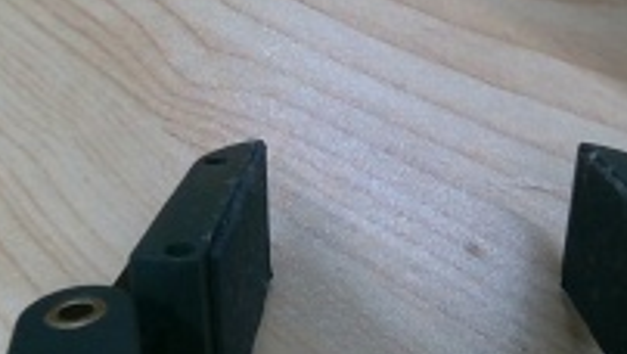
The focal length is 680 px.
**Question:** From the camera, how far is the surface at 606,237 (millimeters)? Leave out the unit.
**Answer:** 81

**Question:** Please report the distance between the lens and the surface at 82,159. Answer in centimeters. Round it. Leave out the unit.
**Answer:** 12

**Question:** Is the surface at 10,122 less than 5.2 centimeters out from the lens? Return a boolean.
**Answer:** False

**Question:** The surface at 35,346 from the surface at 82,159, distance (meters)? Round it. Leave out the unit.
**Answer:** 0.06

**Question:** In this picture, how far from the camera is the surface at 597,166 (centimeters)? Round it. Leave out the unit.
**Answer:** 8

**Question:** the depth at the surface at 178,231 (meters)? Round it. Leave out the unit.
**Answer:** 0.07

